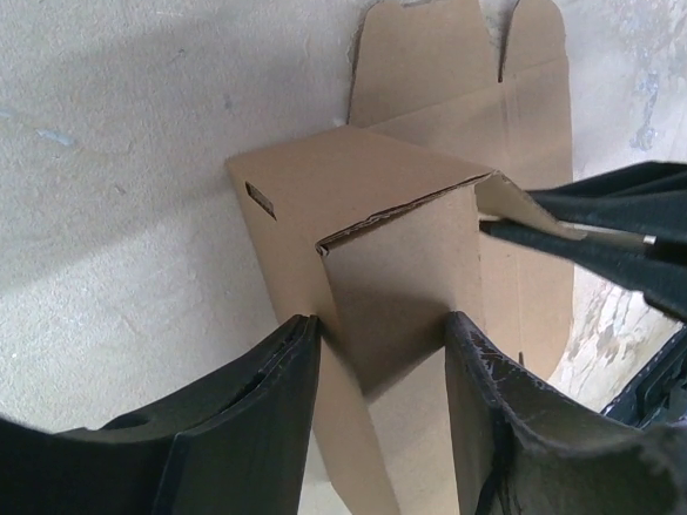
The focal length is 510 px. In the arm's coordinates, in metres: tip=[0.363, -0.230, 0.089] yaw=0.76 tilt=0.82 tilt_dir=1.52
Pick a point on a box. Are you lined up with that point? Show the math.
Box: at (363, 204)
Going straight down, the gripper lands at: (380, 323)
Error right in the picture ≈ -0.007 m
Error up in the picture ≈ 0.037 m
Picture right, in the arm's axes = (cos(yaw), sin(yaw)) = (cos(0.76), sin(0.76)) = (0.725, 0.689)
Picture up, in the arm's axes = (-sin(yaw), cos(yaw)) = (-0.689, 0.725)
Move = error right * picture right + error up * picture up = -0.007 * (0.725, 0.689) + 0.037 * (-0.689, 0.725) = (-0.031, 0.022) m
Target = tip + move = (0.363, -0.230) + (-0.031, 0.022) = (0.332, -0.208) m
Length of the move = sqrt((-0.031)^2 + 0.022^2) = 0.038 m
Lined up (within 0.02 m)? 0.038 >= 0.02, so no
